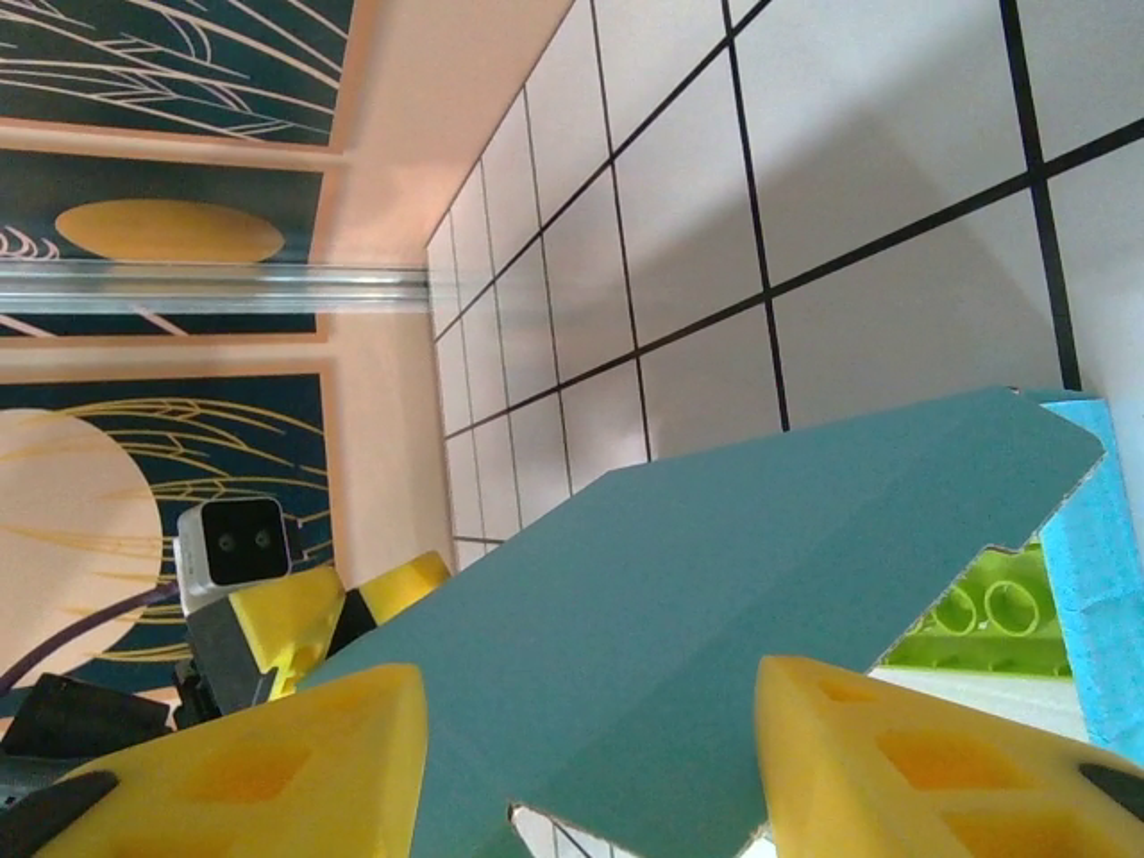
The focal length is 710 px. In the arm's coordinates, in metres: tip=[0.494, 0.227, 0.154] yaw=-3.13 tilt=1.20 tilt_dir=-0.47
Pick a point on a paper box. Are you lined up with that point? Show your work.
Paper box: pixel (851, 526)
Where the gripper would land if lowered straight down: (838, 649)
Offset right in the picture ~ -0.016 m
Offset up in the picture ~ 0.016 m
Picture right, in the arm's axes = (cos(yaw), sin(yaw)) = (cos(-3.13), sin(-3.13)) = (-1.000, -0.012)
Picture up, in the arm's axes = (-sin(yaw), cos(yaw)) = (0.012, -1.000)
Move = offset right * picture right + offset up * picture up = -0.016 * (-1.000, -0.012) + 0.016 * (0.012, -1.000) = (0.016, -0.016) m
Goal = tip + move = (0.494, 0.227) + (0.016, -0.016) = (0.510, 0.211) m
Distance to move = sqrt(0.016**2 + (-0.016)**2) = 0.023 m
Lined up (within 0.02 m)? 0.023 >= 0.02, so no
